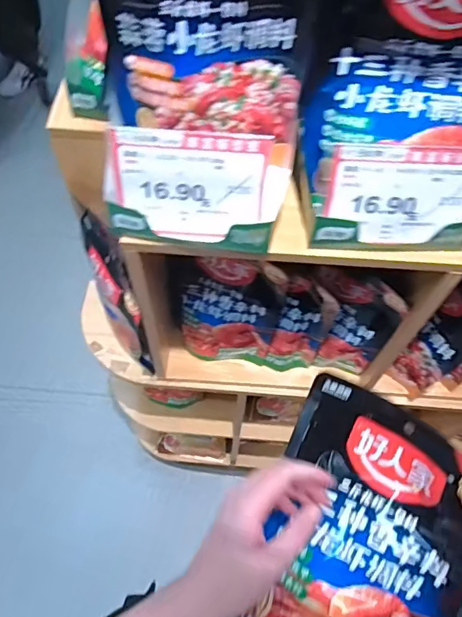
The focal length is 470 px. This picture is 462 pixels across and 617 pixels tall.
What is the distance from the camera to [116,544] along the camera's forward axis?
1587 mm

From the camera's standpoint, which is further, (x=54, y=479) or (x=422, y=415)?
(x=54, y=479)

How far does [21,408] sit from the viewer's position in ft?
5.509

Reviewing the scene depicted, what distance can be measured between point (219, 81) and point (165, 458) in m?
1.114

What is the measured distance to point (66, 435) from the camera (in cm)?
169.5

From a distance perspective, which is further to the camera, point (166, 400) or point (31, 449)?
point (31, 449)

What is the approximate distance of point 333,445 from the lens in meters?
0.443

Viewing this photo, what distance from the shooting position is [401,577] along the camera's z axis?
1.311 feet

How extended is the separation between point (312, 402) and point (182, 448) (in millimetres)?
943

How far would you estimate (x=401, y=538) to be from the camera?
15.76 inches

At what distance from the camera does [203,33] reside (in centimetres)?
40.1

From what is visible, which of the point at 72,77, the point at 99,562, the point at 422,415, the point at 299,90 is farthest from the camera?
the point at 99,562

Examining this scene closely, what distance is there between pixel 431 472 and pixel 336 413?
92 millimetres

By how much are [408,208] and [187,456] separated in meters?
1.055

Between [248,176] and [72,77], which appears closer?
[248,176]

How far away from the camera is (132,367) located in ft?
2.736

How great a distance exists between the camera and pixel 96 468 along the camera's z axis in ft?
5.399

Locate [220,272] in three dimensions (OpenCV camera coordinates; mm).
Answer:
(-15, -51, 673)

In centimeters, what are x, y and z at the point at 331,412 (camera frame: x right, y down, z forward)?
(9.4, 9.7, 44.4)

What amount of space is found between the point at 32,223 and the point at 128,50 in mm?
1976

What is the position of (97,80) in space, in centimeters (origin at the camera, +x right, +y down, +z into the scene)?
(-17.3, -29.3, 61.0)

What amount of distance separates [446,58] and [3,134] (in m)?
2.604

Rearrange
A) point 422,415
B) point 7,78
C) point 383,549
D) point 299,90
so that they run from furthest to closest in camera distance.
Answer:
point 7,78 → point 422,415 → point 299,90 → point 383,549
